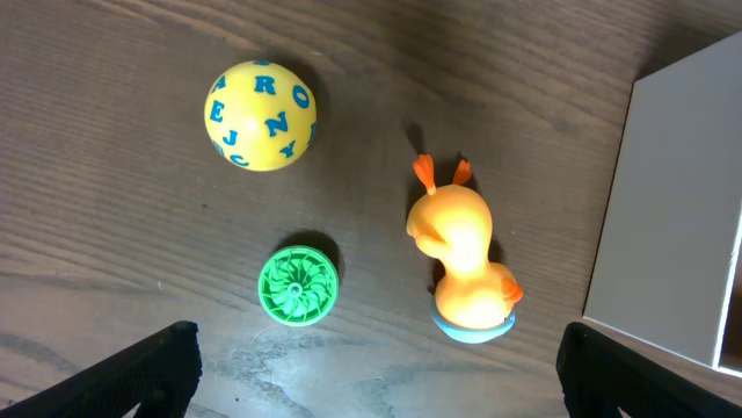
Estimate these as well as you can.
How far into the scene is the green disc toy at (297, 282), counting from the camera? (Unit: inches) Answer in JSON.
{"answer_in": 9.5}
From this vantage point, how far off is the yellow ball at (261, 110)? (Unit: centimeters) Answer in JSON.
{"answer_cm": 20.3}
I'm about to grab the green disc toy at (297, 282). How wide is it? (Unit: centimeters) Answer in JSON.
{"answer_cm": 5.0}
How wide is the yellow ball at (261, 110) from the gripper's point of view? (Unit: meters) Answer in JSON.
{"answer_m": 0.063}
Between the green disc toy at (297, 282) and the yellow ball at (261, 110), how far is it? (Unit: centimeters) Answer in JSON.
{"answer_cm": 10.7}
